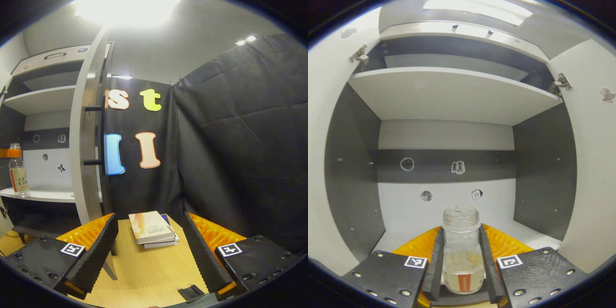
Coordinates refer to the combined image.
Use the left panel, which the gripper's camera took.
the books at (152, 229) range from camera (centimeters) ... 55.3
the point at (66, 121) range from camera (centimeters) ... 65.3
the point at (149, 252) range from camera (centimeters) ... 48.1
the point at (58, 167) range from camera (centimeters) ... 63.0
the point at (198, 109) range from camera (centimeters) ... 95.1
